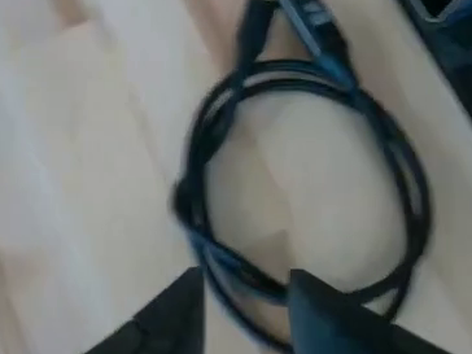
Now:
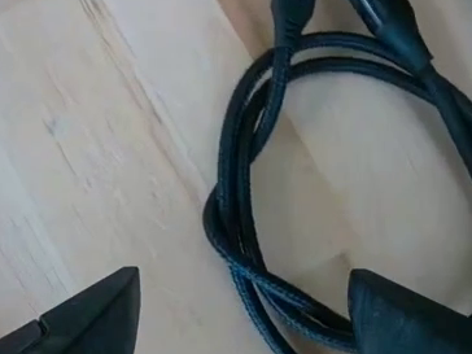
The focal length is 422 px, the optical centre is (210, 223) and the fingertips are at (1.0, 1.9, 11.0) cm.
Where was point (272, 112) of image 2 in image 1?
[227, 123]
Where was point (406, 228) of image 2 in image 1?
[335, 215]
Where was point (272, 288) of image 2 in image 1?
[221, 253]
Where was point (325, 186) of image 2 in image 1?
[271, 178]
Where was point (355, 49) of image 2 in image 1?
[302, 73]
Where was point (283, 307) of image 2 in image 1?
[227, 266]
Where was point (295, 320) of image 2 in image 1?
[236, 276]
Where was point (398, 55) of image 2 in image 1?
[335, 77]
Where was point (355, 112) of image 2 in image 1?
[301, 121]
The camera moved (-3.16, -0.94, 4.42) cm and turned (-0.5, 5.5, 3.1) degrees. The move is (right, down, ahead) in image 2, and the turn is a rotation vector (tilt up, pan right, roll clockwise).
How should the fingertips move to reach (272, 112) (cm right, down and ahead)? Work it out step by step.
Same point in image 1: (227, 123)
Lens distortion: small
With the camera's turn undone = (227, 123) rotated by (0.5, -5.5, -3.1) degrees = (181, 119)
Shift in x = 181 - 272 = -91 px
Pixels from centre = 181 - 210 = -29 px
Depth = (focal length * move right - pixels from centre * move ahead) / shift = (422 * (-3.16) - (-29) * 4.42) / (-91) = (-1333.52 - (-128.18)) / (-91) = -1205.34 / (-91) = 13.2 cm
Right of the camera = (x - centre x) * depth / focal length = (272 - 210) * 13.2 / 422 = 1.9 cm
Down from the camera = (y - centre y) * depth / focal length = (112 - 223) * 13.2 / 422 = -3.5 cm
From the fingertips = (right, down, depth) - fingertips = (1.9, -3.5, 13.2) - (1.0, 1.9, 11.0) = (0.9, -5.4, 2.2) cm
Between the fingers? no
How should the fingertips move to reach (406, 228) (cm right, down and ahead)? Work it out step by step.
Same point in image 1: (335, 215)
Lens distortion: small
With the camera's turn undone = (335, 215) rotated by (0.5, -5.5, -3.1) degrees = (291, 206)
Shift in x = 291 - 406 = -115 px
Pixels from centre = 291 - 210 = 81 px
Depth = (focal length * move right - pixels from centre * move ahead) / shift = (422 * (-3.16) - 81 * 4.42) / (-115) = (-1333.52 - 358.02) / (-115) = -1691.54 / (-115) = 14.7 cm
Right of the camera = (x - centre x) * depth / focal length = (406 - 210) * 14.7 / 422 = 6.8 cm
Down from the camera = (y - centre y) * depth / focal length = (228 - 223) * 14.7 / 422 = 0.2 cm
From the fingertips = (right, down, depth) - fingertips = (6.8, 0.2, 14.7) - (1.0, 1.9, 11.0) = (5.8, -1.7, 3.7) cm
Between the fingers? no
